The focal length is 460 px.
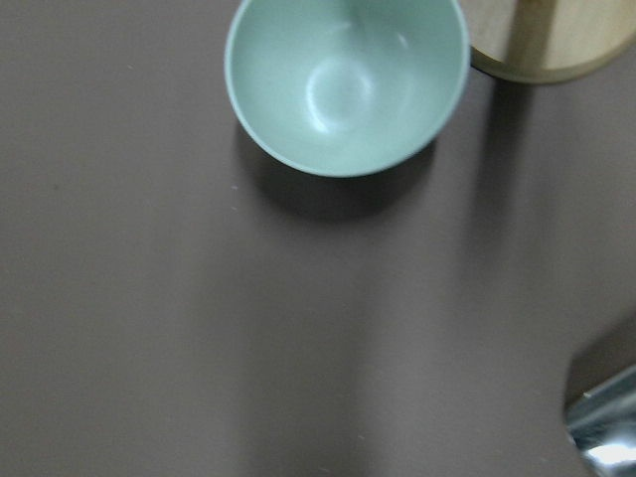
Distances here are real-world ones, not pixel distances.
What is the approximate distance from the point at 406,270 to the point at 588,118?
0.497 ft

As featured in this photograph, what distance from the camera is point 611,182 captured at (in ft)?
0.95

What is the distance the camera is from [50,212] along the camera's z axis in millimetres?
331

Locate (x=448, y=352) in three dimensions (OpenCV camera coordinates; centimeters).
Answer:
(8.4, 7.5, 29.8)

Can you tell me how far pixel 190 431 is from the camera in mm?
314

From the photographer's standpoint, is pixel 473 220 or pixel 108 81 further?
pixel 108 81

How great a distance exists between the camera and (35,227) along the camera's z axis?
33.2cm

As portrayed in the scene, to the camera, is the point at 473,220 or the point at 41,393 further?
the point at 41,393

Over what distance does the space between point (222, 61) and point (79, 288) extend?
19.0 centimetres

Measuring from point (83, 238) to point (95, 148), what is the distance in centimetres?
6.5

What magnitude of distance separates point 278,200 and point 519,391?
0.653 feet

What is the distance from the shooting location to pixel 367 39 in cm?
30.1

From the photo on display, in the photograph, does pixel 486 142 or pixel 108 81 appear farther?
pixel 108 81

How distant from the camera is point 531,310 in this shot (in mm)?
293

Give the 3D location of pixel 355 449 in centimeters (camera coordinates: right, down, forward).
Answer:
(2.4, 14.0, 30.2)

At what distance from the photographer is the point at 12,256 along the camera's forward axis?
1.092 feet

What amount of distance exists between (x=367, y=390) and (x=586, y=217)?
179 mm

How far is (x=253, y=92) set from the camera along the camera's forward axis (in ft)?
0.93

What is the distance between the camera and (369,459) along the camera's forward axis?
30.1cm

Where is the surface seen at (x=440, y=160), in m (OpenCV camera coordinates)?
(0.080, -0.050, 0.303)

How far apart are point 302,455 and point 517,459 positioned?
13.8 cm
